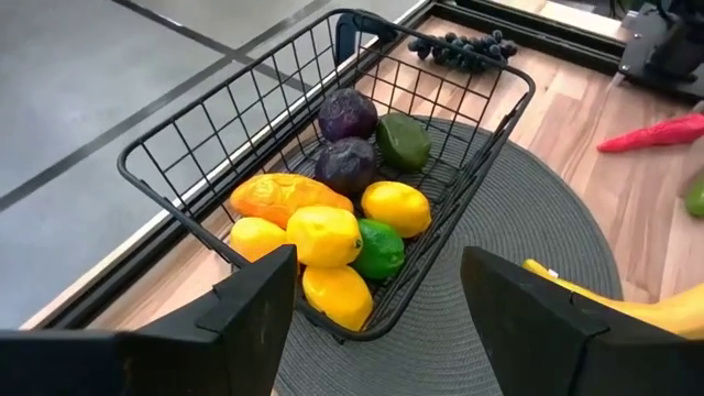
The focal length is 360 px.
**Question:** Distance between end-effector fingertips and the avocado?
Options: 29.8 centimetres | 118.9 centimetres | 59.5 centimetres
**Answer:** 29.8 centimetres

